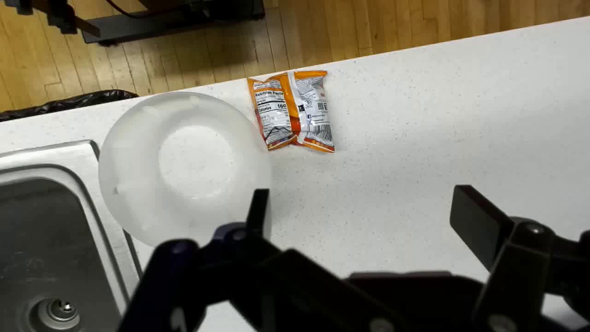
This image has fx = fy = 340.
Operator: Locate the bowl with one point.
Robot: (134, 180)
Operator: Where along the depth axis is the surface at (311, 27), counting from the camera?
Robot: approximately 129.1 cm
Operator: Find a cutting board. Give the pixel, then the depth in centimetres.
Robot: This photo doesn't show any cutting board.
